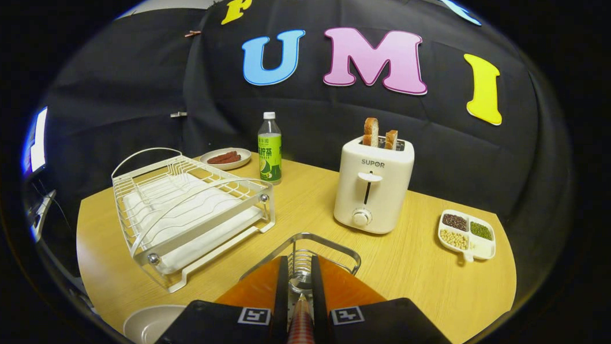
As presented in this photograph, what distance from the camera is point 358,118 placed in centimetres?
59.5

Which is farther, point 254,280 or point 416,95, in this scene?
point 416,95

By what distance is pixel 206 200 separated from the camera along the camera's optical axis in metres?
0.391

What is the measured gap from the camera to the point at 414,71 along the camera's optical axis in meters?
0.445

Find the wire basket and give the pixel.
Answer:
(306, 246)

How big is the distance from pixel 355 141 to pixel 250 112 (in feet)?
1.958

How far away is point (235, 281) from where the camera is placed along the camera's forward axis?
0.679 feet

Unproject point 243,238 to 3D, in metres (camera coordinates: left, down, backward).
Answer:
(0.102, 0.124, -0.283)

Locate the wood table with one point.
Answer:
(418, 258)

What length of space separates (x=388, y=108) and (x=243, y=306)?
63.8 centimetres

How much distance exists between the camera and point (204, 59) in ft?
2.590

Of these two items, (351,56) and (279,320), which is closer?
(279,320)

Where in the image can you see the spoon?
[300,331]

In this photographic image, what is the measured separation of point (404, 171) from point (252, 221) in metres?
0.276

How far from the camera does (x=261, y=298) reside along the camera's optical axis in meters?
0.075

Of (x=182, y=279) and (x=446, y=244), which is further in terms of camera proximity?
(x=446, y=244)

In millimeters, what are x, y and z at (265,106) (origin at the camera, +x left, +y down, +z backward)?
(167, -318, -739)

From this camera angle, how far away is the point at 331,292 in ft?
0.268

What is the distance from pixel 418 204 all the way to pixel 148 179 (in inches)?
32.97

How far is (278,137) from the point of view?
0.461 m
